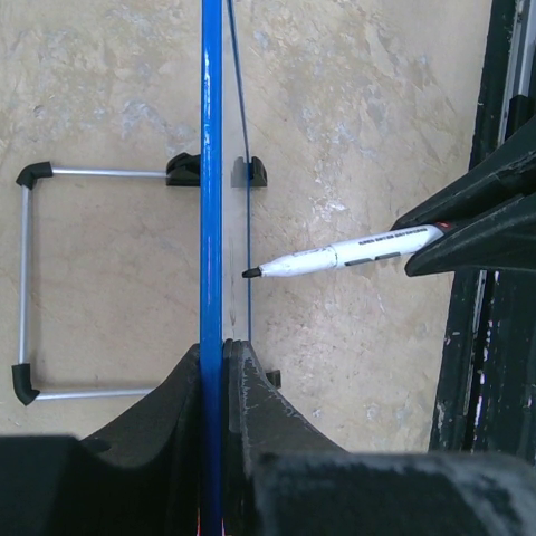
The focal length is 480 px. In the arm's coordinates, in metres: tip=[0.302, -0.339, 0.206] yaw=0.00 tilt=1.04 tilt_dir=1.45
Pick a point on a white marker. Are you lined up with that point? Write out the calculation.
White marker: at (396, 242)
Spot straight below the gripper: (181, 356)
Error right in the picture: about 0.071 m
Error up in the picture: about 0.042 m
Picture right, in the arm's axes = (cos(yaw), sin(yaw)) = (cos(0.00), sin(0.00)) = (1.000, 0.000)
Picture up, in the arm's axes = (-sin(yaw), cos(yaw)) = (0.000, 1.000)
Move = error right * picture right + error up * picture up = 0.071 * (1.000, 0.000) + 0.042 * (0.000, 1.000) = (0.071, 0.042) m
New position = tip + move = (0.302, -0.339) + (0.071, 0.042) = (0.373, -0.297) m
Distance to move = sqrt(0.071^2 + 0.042^2) = 0.082 m
Lined up (within 0.02 m)? 0.082 >= 0.02, so no
